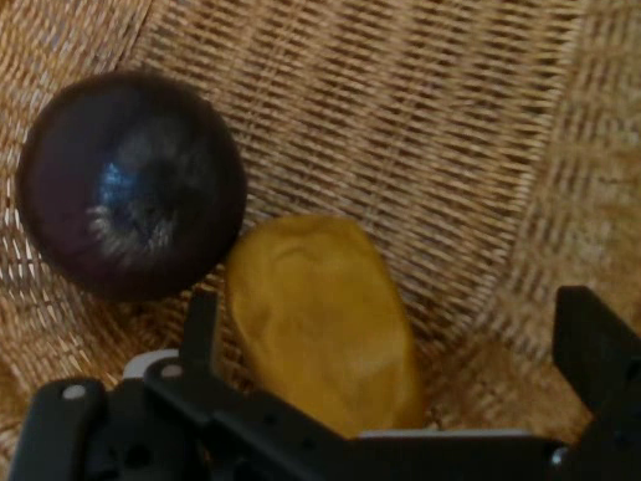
the dark round fruit grasp width (cm) = 7.6
the dark round fruit depth (from camera) (cm) = 24.0
sensor-to-wicker basket distance (cm) = 30.5
